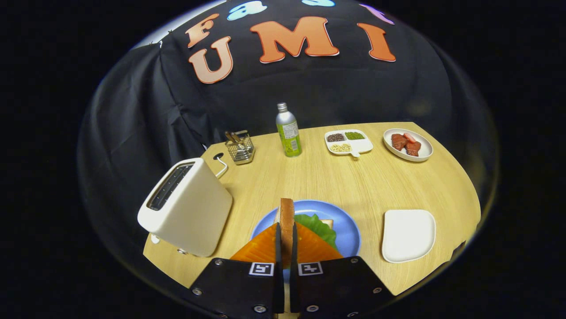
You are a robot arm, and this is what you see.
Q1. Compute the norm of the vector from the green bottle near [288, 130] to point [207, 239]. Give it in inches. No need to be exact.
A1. 16

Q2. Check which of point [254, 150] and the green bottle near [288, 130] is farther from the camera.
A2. point [254, 150]

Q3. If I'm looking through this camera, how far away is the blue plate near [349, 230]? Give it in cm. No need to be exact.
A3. 24

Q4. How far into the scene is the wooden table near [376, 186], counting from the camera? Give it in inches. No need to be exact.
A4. 13

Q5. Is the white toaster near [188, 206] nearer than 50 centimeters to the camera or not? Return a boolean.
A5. True

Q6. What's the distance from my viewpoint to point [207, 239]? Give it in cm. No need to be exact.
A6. 23

